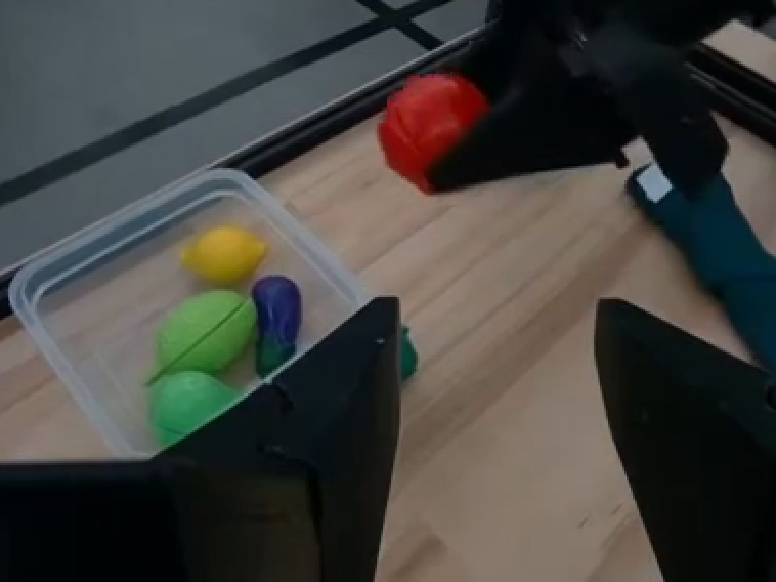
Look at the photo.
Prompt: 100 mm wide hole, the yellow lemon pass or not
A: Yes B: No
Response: A

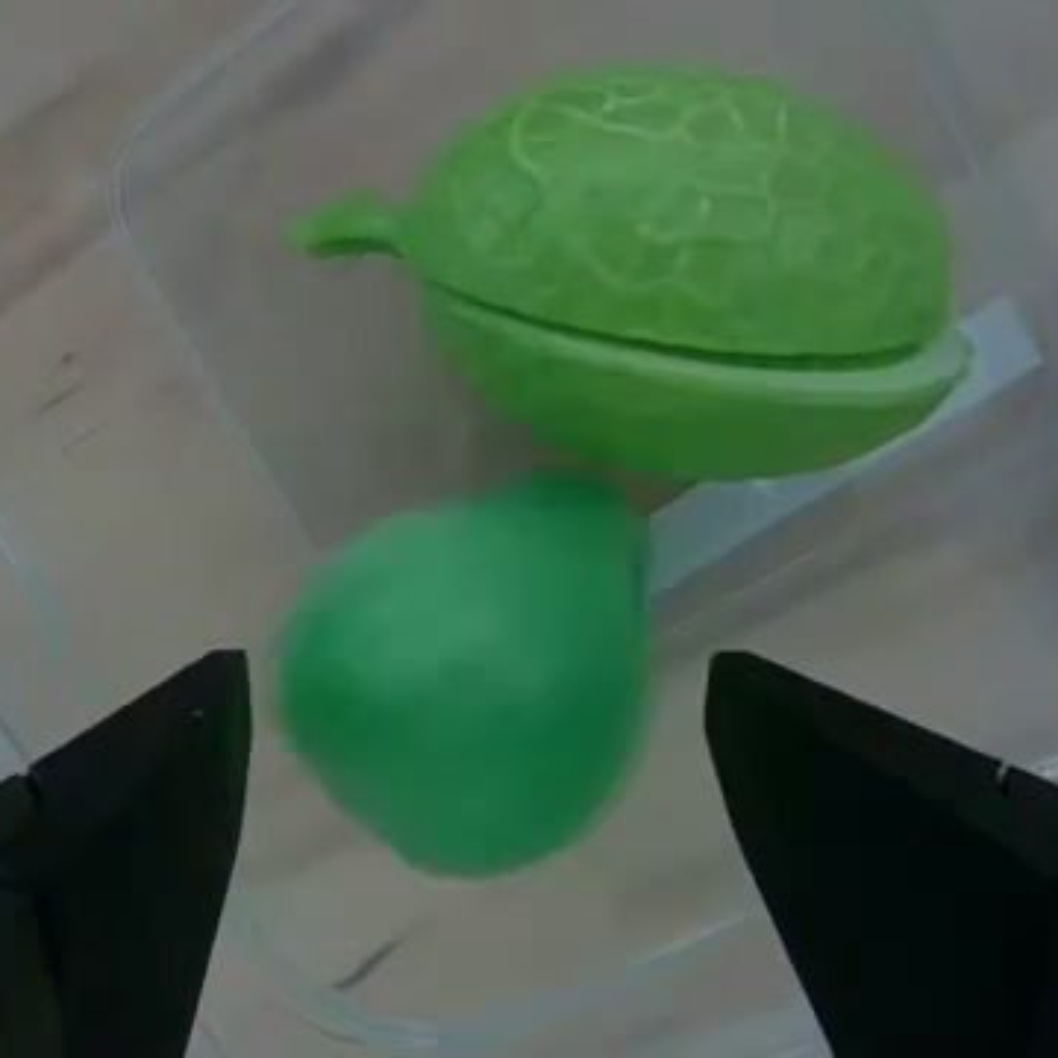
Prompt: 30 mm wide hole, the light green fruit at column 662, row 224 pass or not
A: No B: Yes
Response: A

